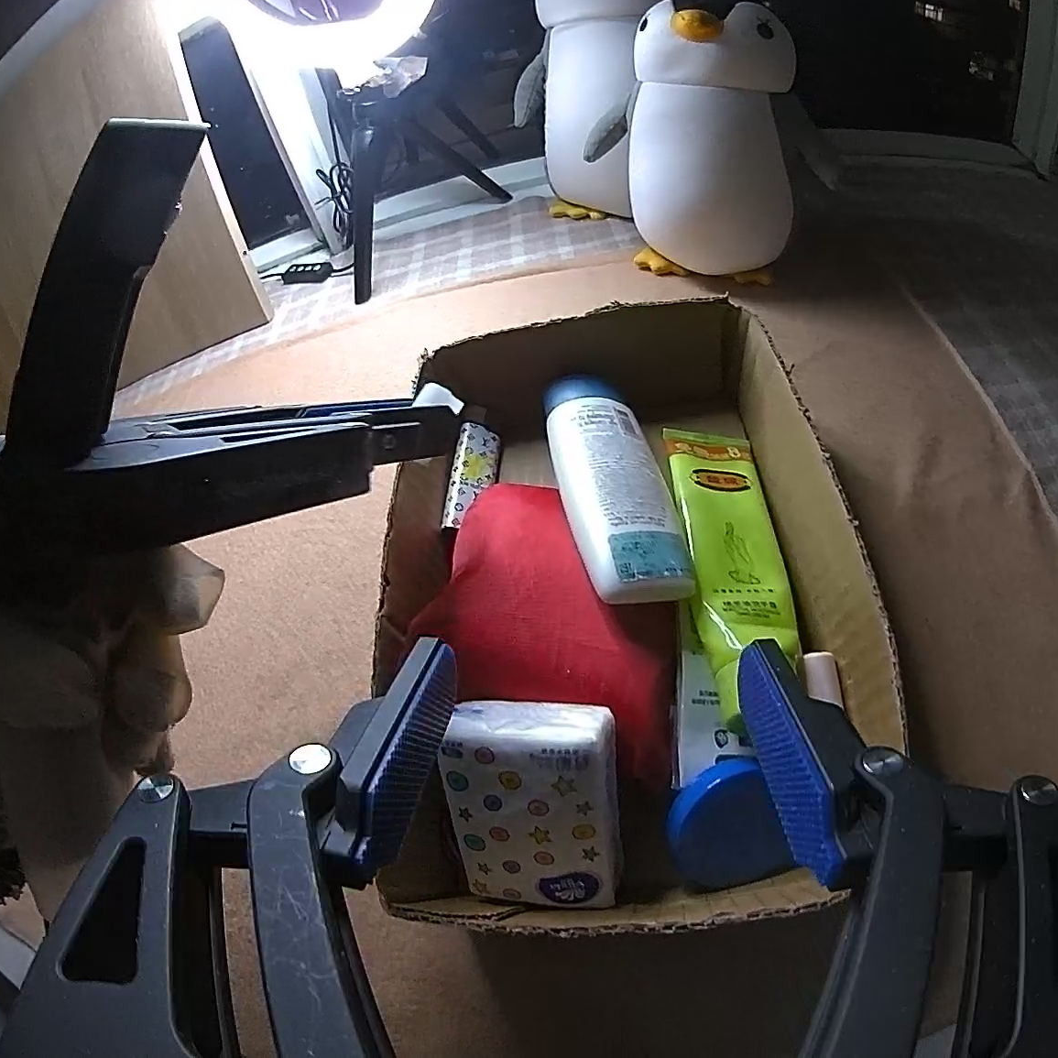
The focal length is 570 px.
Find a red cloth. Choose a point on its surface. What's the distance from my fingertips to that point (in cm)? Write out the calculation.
Where the fingertips would meet: pixel (599, 658), depth ≈ 12.9 cm
Red cloth: pixel (528, 629), depth ≈ 19.5 cm
Ahead = object depth − fingertip depth = 19.5 − 12.9 = 6.6 cm
Right of the fingertips ≈ -2.5 cm
Down from the fingertips ≈ 0.8 cm
Total distance = √(ahead² + right² + down²) = √(6.6² + (-2.5)² + 0.8²) = 7.1 cm
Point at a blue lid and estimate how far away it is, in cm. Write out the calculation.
Pixel: (563, 390)
Edges: (544, 397), (609, 386)
Span in pixels = √((609 − 544)² + (397 − 386)²) = 66 px
Real span ≈ 3.5 cm
Depth = focal length × real span / span in pixels = 570 × 3.5 / 66 = 30.2 cm
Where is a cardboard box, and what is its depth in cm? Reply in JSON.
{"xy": [691, 365], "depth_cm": 30.1}
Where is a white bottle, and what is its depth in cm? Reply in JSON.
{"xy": [615, 493], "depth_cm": 22.3}
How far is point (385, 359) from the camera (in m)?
0.394
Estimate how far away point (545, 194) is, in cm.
52.2
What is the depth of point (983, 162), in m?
0.512
